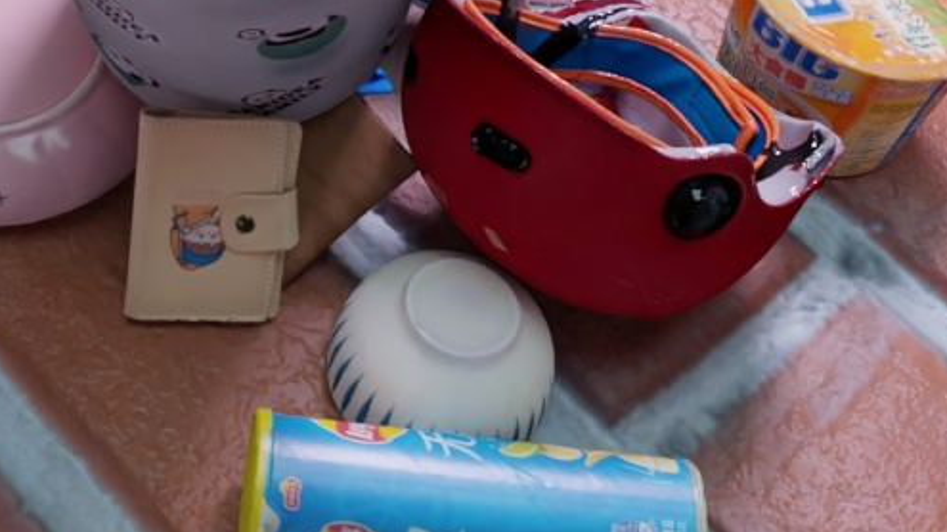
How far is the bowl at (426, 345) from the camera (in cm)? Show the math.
Edge pixels: (327, 350), (554, 350)
Real span ≈ 11.5 cm
Span in the image = 554 − 327 = 227 px
Focal length ≈ 1760 px
Distance = focal length × real span / span in the image = 1760 × 11.5 / 227 = 89.2 cm
